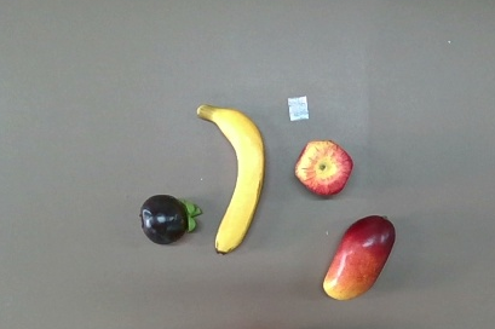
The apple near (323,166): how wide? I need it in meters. Something like 0.064 m.
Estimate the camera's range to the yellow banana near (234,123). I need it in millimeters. It's 584 mm away.
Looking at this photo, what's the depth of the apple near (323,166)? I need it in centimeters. I'd estimate 56.2 cm.
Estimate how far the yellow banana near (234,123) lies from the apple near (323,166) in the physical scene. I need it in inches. The distance is about 4.9 in.
